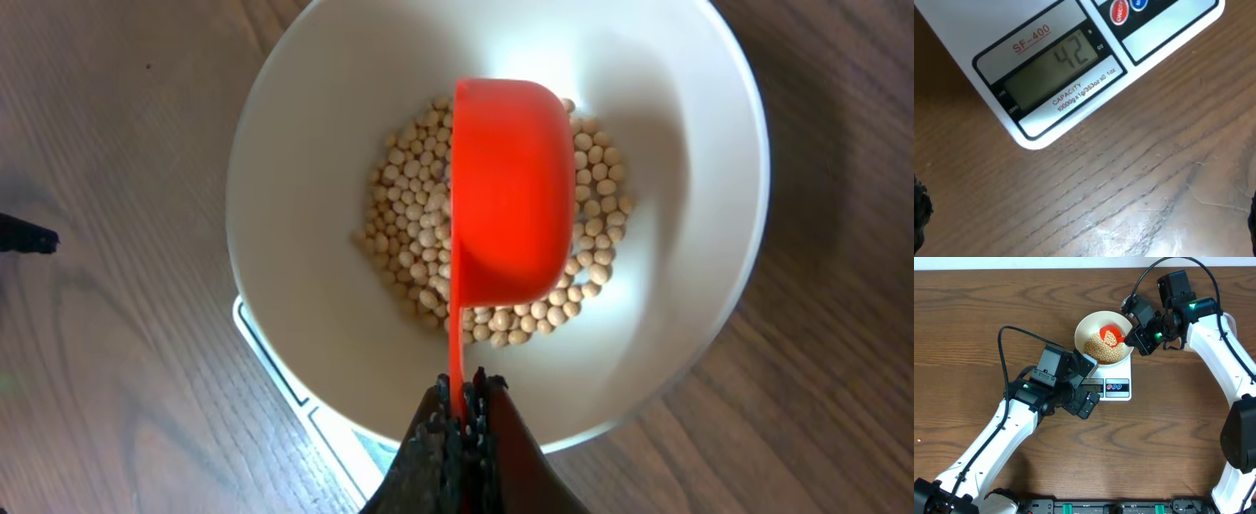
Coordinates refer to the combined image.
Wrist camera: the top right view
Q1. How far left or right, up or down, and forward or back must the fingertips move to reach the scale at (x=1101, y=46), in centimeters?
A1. right by 0.6 cm / up by 0.1 cm / forward by 11.6 cm

